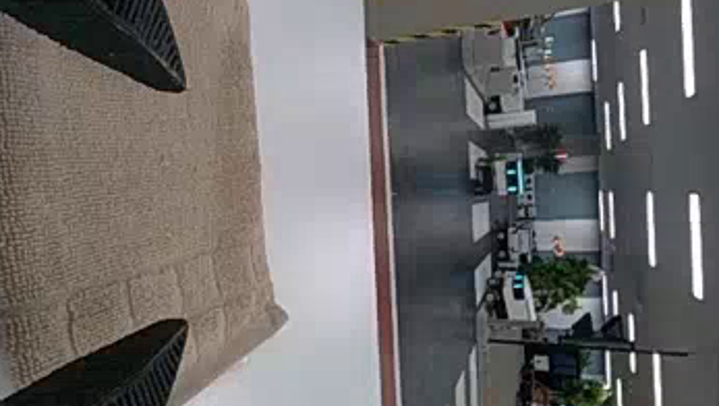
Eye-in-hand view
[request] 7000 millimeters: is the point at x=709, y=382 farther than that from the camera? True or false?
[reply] False
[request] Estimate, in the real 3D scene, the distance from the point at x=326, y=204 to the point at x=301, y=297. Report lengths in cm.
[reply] Approximately 9.3 centimeters
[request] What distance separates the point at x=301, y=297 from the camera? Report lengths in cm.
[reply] Approximately 38.0 centimeters
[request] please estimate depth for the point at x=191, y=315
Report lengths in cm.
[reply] Approximately 25.1 centimeters
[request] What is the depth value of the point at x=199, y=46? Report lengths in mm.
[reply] Approximately 262 millimeters
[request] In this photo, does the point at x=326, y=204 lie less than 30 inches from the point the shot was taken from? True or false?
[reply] True
